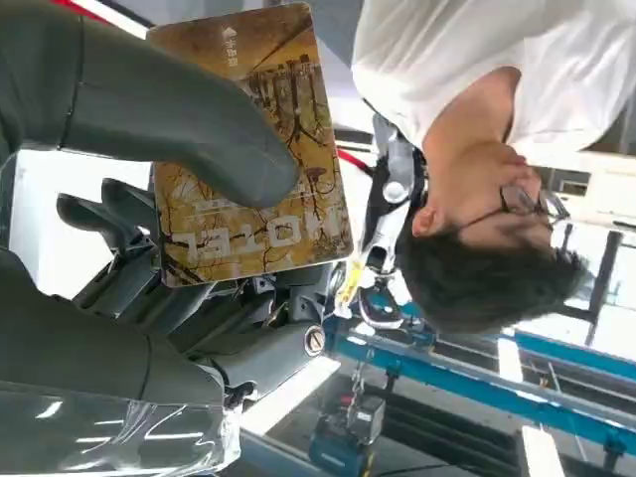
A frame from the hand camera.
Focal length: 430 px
Where along the depth axis is pixel x=401, y=35, counting from the camera?
Answer: That's 22.9 in.
Which has more distance from the camera: pixel x=348, y=449 or pixel x=257, y=54?
Answer: Pixel x=348, y=449, by depth.
If you measured straight from pixel x=348, y=449 to pixel x=491, y=110 with a ruler, what would you get?
Answer: Roughly 65.9 in.
Let me know the depth of pixel x=491, y=110.
Answer: The depth is 22.5 in.
Based on this photo, what's the distance between pixel x=468, y=34 and pixel x=401, y=35?
Answer: Roughly 3.3 in in a straight line.
Looking at this photo, what's the depth of pixel x=474, y=92?
Answer: It's about 22.6 in away.
